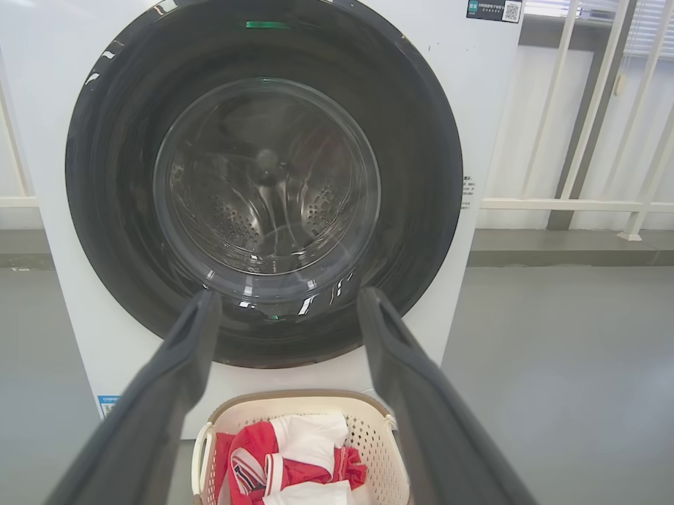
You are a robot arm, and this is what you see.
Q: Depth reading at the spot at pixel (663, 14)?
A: 144.2 centimeters
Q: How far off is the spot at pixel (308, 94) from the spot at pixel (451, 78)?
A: 17.7 centimeters
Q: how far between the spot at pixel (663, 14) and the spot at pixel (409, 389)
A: 204.7 centimeters
